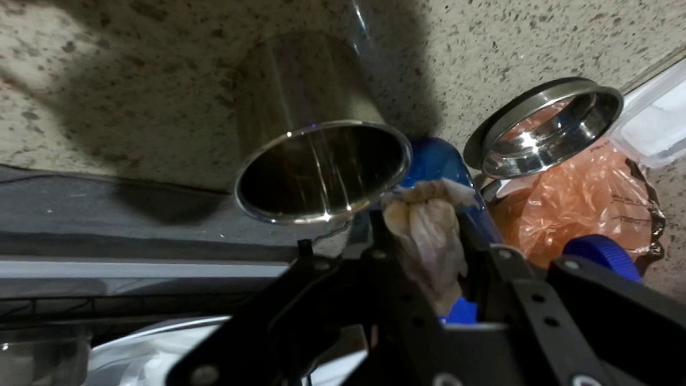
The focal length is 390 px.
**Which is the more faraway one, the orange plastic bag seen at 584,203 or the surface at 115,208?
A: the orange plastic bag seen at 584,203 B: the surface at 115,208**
A

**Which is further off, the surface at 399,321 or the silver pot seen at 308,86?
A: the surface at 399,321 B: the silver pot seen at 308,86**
B

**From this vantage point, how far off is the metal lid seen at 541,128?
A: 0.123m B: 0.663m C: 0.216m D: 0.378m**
D

